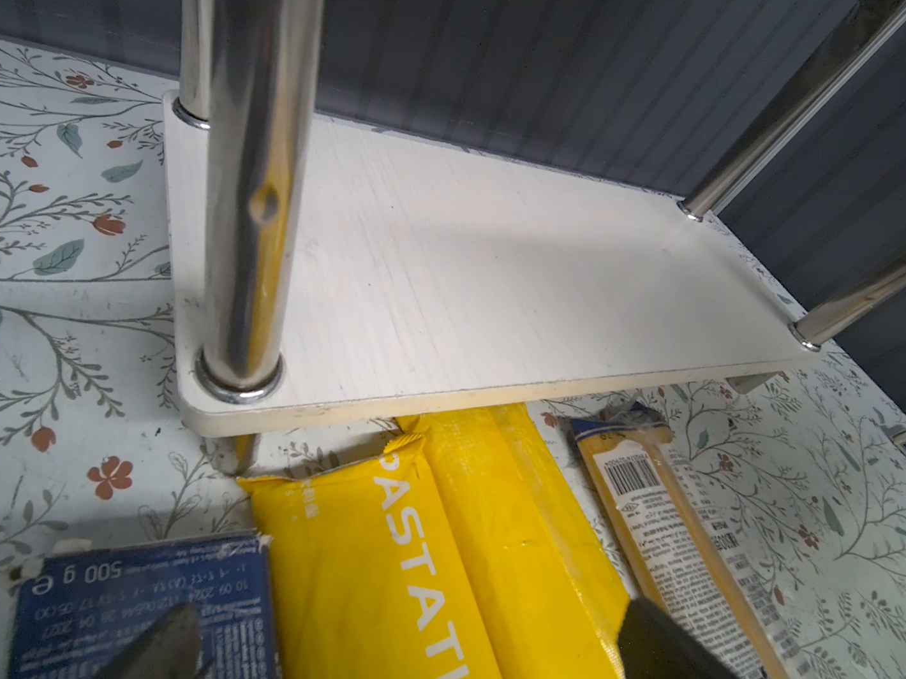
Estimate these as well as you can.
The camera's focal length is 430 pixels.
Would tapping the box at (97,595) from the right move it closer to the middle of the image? No
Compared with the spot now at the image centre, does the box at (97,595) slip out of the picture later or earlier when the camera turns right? Earlier
